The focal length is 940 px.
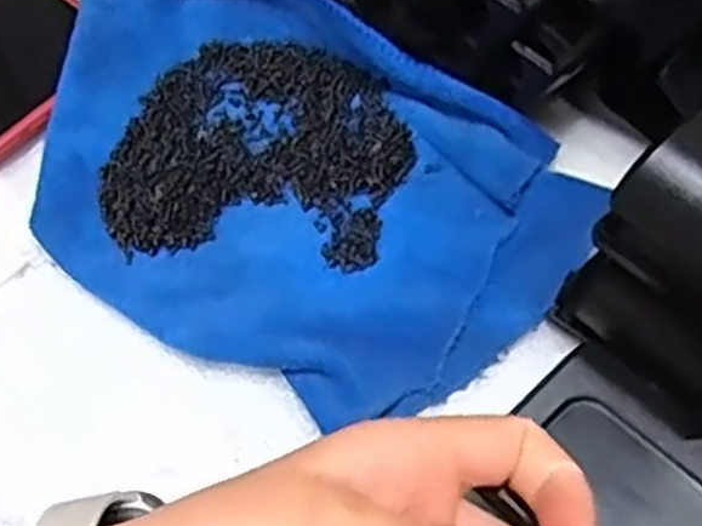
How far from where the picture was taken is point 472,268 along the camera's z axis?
13.59 inches

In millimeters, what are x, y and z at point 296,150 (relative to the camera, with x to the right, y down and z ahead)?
(-23, -45, 375)

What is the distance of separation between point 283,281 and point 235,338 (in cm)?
3.1

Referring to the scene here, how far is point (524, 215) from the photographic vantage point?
1.156ft

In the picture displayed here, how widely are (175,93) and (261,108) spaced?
0.122ft

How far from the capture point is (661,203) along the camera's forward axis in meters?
0.259

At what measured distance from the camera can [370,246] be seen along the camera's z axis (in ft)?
1.154

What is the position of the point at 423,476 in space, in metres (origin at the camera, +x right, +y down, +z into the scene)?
(0.018, 0.056, 0.247)

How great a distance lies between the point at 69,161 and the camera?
362 millimetres

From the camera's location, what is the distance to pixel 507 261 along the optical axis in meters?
0.346

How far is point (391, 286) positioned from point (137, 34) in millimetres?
156

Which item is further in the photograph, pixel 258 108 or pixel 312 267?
pixel 258 108

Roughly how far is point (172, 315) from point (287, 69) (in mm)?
121

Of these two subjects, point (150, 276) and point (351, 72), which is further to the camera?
point (351, 72)

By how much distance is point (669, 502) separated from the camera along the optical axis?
0.281 metres

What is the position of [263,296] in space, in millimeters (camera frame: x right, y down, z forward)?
(-33, 12, 341)

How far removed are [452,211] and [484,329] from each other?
0.050m

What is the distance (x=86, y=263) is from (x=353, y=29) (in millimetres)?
139

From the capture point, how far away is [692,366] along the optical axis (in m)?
0.312

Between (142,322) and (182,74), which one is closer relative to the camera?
(142,322)

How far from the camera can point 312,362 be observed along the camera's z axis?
1.067 feet
